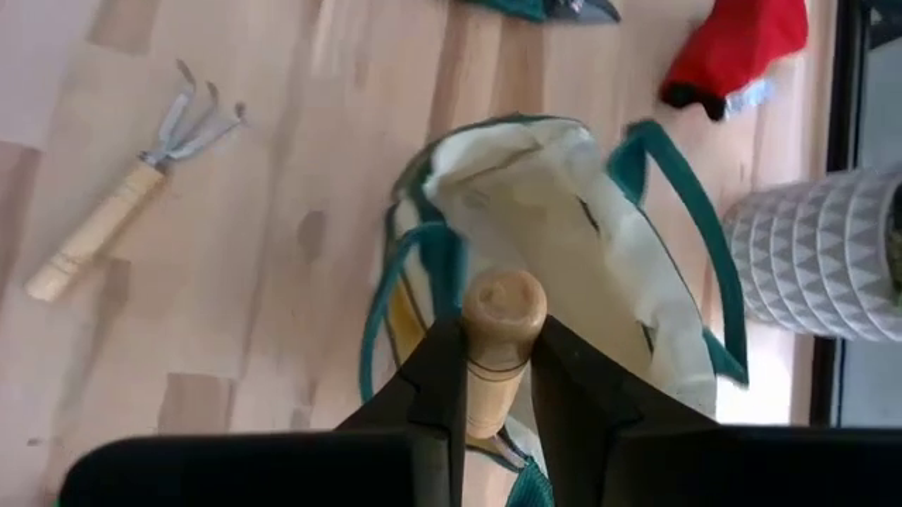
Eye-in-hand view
if the hand moves 10 centimeters straight ahead, does it still fall short of the hand rake seen at (130, 193)
Yes or no? yes
In order to align with the hand rake seen at (130, 193), should the arm translate left or right? left
how far sideways is the wooden trowel handle seen at (496, 338) from the tool tip
Measure in cm. 0.3 centimeters left
